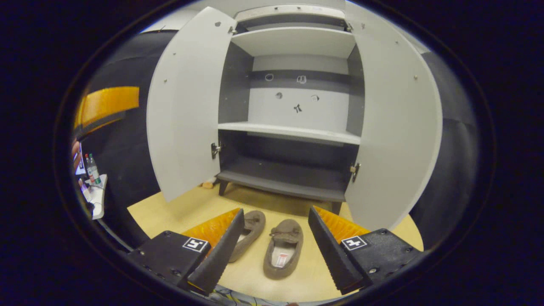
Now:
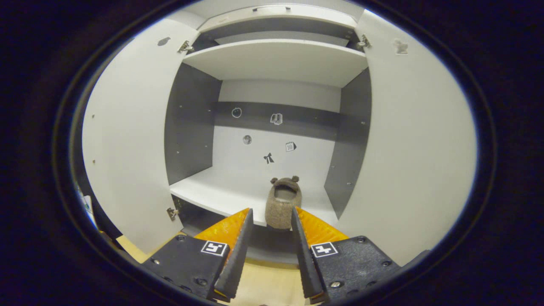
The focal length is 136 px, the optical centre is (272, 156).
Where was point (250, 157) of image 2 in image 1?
[281, 108]
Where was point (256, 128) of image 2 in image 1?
[285, 87]
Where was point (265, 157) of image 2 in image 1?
[294, 107]
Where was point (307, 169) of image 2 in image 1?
[329, 115]
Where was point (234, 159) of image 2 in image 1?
[268, 113]
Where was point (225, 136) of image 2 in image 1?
[260, 95]
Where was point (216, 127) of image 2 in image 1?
[251, 89]
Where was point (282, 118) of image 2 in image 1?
[306, 79]
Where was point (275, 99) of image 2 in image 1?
[298, 67]
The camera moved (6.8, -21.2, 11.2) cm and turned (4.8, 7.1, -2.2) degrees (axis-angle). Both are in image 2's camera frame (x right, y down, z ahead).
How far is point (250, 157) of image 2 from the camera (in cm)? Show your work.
In image 1: (281, 108)
Lens distortion: too large to triangulate
Estimated depth ~ 54.6 cm
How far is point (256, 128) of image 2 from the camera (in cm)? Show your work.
In image 1: (285, 87)
Lens distortion: too large to triangulate
Estimated depth ~ 51.3 cm
